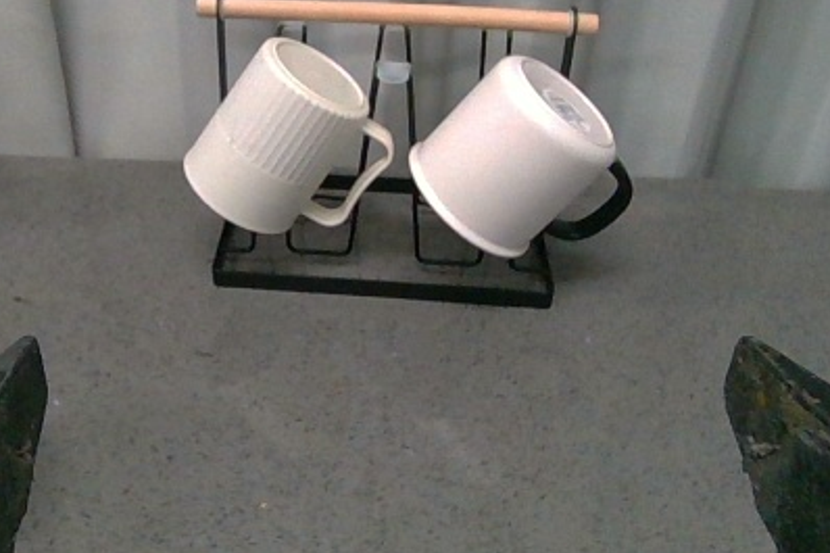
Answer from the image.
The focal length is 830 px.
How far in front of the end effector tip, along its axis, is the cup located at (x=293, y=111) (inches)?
13.8
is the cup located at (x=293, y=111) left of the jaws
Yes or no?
Yes.
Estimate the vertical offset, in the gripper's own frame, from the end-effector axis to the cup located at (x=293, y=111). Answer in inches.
down by 5.4
